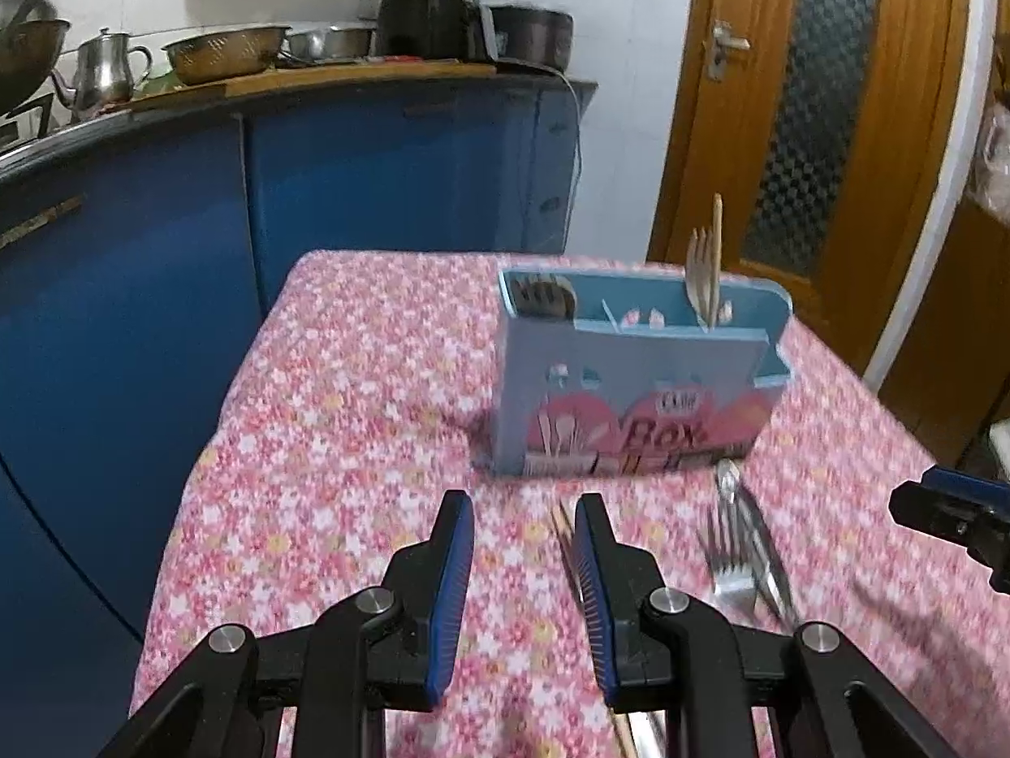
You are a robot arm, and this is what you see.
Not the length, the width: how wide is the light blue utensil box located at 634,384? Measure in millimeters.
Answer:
Approximately 130 mm
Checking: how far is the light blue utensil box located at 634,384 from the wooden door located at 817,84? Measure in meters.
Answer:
Approximately 1.423 m
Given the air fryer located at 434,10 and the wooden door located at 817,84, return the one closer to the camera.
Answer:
The air fryer
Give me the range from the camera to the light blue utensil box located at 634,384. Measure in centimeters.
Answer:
Approximately 26.5 cm
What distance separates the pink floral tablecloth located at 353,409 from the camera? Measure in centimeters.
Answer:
Approximately 32.3 cm
